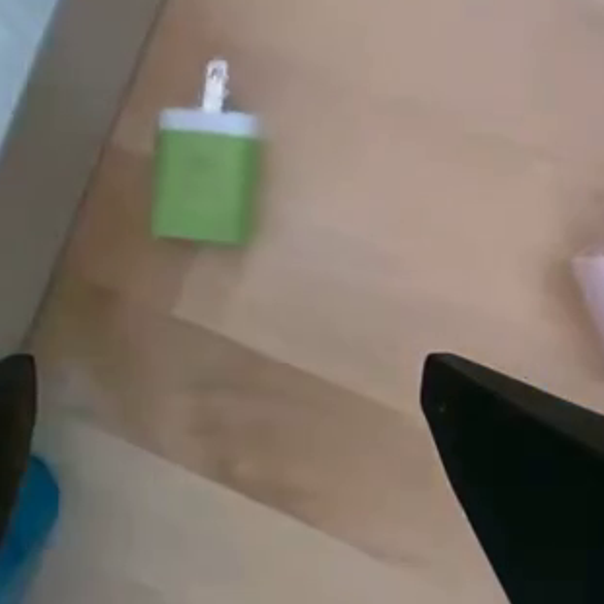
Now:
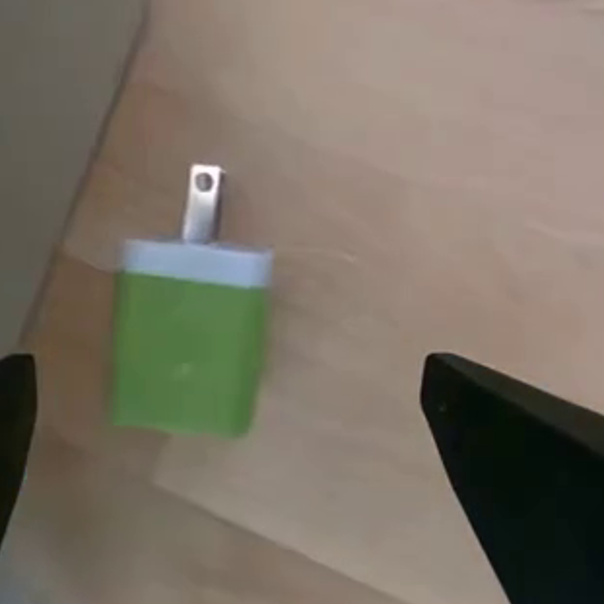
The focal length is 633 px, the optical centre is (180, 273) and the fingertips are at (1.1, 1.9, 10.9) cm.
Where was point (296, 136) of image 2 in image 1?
[281, 51]
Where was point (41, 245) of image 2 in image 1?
[97, 132]
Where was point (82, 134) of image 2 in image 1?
[124, 61]
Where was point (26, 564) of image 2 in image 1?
[74, 388]
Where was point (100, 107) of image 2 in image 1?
[137, 41]
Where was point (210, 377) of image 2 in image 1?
[221, 199]
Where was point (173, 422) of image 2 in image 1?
[195, 230]
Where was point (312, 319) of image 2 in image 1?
[293, 182]
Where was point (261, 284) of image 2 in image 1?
[255, 135]
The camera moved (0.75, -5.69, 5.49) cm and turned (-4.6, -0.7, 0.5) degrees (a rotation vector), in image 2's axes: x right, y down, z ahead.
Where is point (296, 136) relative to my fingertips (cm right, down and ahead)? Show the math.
Match in image 1: (281, 51)
Lens distortion: small
Corrected for the turn = (281, 51) rotated by (4.6, 0.7, -0.5) degrees = (290, -9)
Shift in y = -9 - 136 = -145 px
Pixels from centre = -9 - 273 = -282 px
Depth = (focal length * move down - pixels from centre * move ahead) / shift = (633 * (-5.69) - (-282) * 5.49) / (-145) = (-3601.77 - (-1548.18)) / (-145) = -2053.59 / (-145) = 14.2 cm
Right of the camera = (x - centre x) * depth / focal length = (296 - 180) * 14.2 / 633 = 2.6 cm
Down from the camera = (y - centre y) * depth / focal length = (136 - 273) * 14.2 / 633 = -3.1 cm
Offset = (right, down, depth) - fingertips = (2.6, -3.1, 14.2) - (1.1, 1.9, 10.9) = (1.5, -5.0, 3.3) cm
If I closed now, would that point be between the fingertips? no
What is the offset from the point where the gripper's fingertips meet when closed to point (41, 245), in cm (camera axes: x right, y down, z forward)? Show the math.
Match in image 1: (97, 132)
Lens distortion: small
Corrected for the turn = (97, 132) rotated by (4.6, 0.7, -0.5) degrees = (102, 79)
Shift in y = 79 - 245 = -166 px
Pixels from centre = 79 - 273 = -194 px
Depth = (focal length * move down - pixels from centre * move ahead) / shift = (633 * (-5.69) - (-194) * 5.49) / (-166) = (-3601.77 - (-1065.06)) / (-166) = -2536.71 / (-166) = 15.3 cm
Right of the camera = (x - centre x) * depth / focal length = (41 - 180) * 15.3 / 633 = -3.4 cm
Down from the camera = (y - centre y) * depth / focal length = (245 - 273) * 15.3 / 633 = -0.7 cm
Offset = (right, down, depth) - fingertips = (-3.4, -0.7, 15.3) - (1.1, 1.9, 10.9) = (-4.5, -2.6, 4.4) cm
If I closed now, would that point be between the fingertips? no
